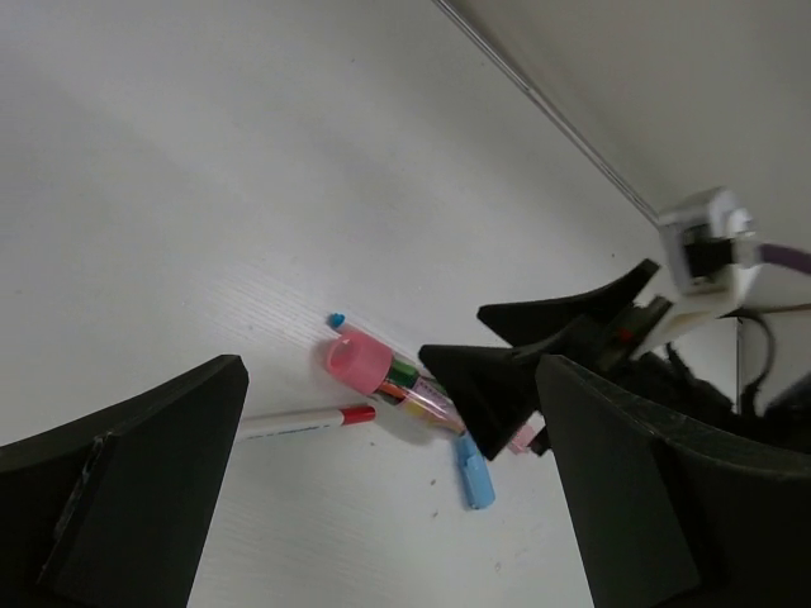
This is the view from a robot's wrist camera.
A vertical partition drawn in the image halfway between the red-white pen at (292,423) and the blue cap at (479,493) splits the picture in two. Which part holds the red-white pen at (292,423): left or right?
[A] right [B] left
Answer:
[B]
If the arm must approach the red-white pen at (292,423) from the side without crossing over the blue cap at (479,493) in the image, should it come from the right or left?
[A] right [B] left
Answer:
[B]
